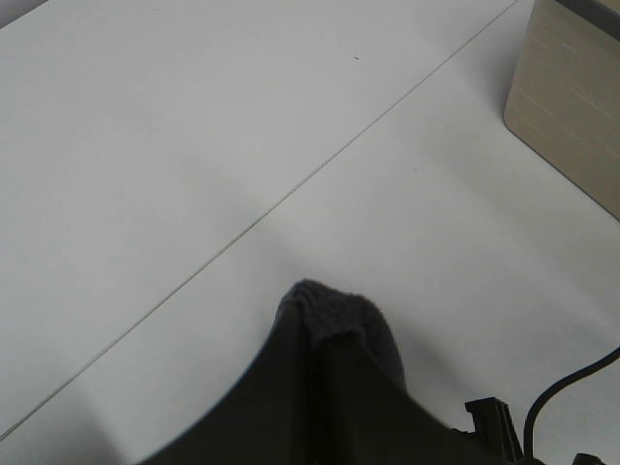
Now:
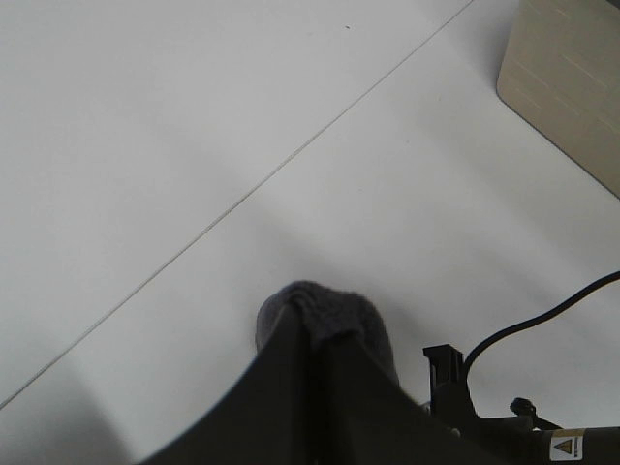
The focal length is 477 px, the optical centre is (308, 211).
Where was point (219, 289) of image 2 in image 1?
[228, 314]
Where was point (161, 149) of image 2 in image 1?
[173, 175]
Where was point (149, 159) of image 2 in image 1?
[162, 184]
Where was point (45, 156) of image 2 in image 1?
[59, 181]
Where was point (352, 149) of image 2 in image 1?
[361, 176]
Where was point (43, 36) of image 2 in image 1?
[61, 64]
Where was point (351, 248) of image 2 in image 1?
[360, 275]
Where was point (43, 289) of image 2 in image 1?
[54, 312]
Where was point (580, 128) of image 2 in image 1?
[588, 158]
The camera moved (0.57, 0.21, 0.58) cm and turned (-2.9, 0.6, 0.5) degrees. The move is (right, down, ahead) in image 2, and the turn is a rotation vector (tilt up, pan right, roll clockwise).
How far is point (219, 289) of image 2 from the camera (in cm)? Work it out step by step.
In image 1: (228, 314)
Lens distortion: small
With the camera's turn undone = (228, 314) rotated by (2.9, -0.6, -0.5) degrees = (224, 290)
Shift in x = 224 - 219 = 5 px, too small to triangulate
Estimated depth ≈ 51.5 cm
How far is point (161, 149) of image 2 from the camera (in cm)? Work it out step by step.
In image 1: (173, 175)
Lens distortion: small
With the camera's turn undone = (173, 175) rotated by (2.9, -0.6, -0.5) degrees = (166, 152)
Shift in x = 166 - 161 = 5 px, too small to triangulate
Estimated depth ≈ 60.2 cm
